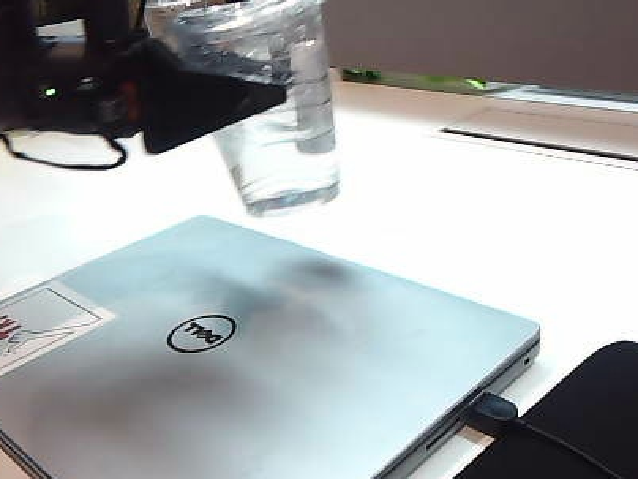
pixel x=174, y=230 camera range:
22.8 inches.
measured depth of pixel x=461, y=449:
12.8 inches.
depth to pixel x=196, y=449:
13.0 inches.
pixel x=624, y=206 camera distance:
21.5 inches.
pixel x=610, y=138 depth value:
27.0 inches.
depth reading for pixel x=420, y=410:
13.0 inches.
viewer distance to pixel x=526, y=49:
32.2 inches.
